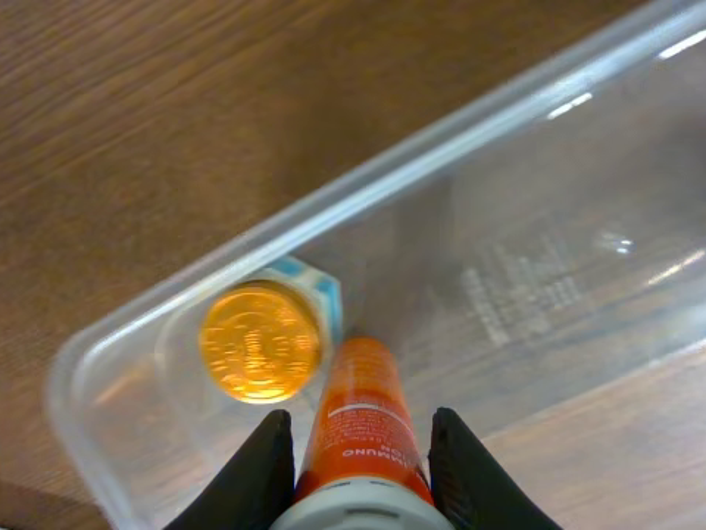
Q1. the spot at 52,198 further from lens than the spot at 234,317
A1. yes

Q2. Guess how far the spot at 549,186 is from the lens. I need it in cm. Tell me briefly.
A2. It's 18.5 cm away.

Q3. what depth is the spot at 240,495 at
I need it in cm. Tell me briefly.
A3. About 6.3 cm.

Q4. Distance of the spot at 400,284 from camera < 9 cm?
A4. no

